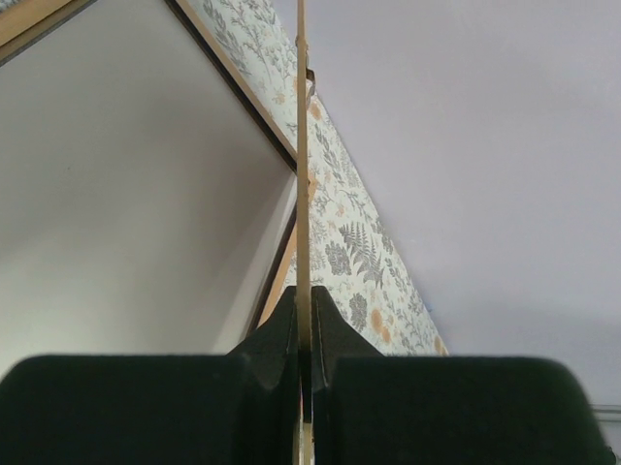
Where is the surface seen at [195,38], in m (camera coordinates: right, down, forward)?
(-0.125, -0.212, 0.456)

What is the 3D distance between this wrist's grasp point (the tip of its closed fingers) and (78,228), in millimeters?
243

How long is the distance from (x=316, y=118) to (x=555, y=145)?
35.4 cm

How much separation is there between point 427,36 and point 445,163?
0.652 feet

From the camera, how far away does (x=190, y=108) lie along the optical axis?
1.432ft

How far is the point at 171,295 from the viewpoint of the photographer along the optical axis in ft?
1.223

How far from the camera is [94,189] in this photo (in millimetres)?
333

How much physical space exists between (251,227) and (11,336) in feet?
0.843

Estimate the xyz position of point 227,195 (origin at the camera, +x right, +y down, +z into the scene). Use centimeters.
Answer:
(-9.0, -4.1, 45.7)

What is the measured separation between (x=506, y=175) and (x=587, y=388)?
58.2 centimetres

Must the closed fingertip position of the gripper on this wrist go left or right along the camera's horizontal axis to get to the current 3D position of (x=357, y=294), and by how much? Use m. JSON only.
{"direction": "right", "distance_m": 0.075}

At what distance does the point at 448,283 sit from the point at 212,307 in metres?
0.570

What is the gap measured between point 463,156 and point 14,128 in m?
0.580

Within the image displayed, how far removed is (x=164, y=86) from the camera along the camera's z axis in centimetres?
41.3

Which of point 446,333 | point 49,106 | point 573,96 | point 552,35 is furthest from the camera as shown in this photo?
point 446,333

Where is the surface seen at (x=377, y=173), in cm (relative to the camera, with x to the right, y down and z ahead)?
(11.8, -10.3, 73.1)

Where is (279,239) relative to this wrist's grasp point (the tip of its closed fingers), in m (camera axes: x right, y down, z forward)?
(-0.037, -0.011, 0.367)

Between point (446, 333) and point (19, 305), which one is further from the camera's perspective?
point (446, 333)

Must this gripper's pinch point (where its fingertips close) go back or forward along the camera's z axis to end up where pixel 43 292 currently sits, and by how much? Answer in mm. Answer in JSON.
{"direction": "forward", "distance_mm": 138}

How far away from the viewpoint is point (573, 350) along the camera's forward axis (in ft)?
2.740

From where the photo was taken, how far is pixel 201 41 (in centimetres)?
45.8

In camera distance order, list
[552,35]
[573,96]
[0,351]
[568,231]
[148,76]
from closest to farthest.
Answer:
[0,351] → [148,76] → [552,35] → [573,96] → [568,231]

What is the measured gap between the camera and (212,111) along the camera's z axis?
0.463m

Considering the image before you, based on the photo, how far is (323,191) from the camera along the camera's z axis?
629mm

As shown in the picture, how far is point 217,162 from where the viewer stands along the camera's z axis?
0.454 meters

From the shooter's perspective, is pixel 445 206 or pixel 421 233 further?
pixel 421 233

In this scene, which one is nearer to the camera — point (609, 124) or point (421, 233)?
point (609, 124)
